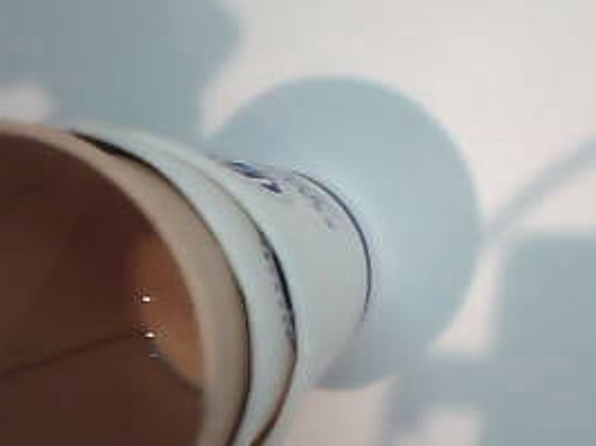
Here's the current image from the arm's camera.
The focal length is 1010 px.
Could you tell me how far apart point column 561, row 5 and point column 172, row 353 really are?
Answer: Around 12.9 centimetres, point to point.
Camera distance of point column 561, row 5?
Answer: I'd estimate 24.5 centimetres.
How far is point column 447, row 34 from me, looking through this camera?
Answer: Depth: 25.6 centimetres.
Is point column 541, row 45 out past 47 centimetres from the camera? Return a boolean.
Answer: false
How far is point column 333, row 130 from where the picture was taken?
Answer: I'd say 26.8 centimetres.
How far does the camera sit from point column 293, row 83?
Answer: It's roughly 27.1 centimetres from the lens.
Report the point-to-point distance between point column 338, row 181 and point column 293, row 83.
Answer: Straight line: 2.9 centimetres.
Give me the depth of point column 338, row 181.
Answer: 26.9 centimetres, roughly.
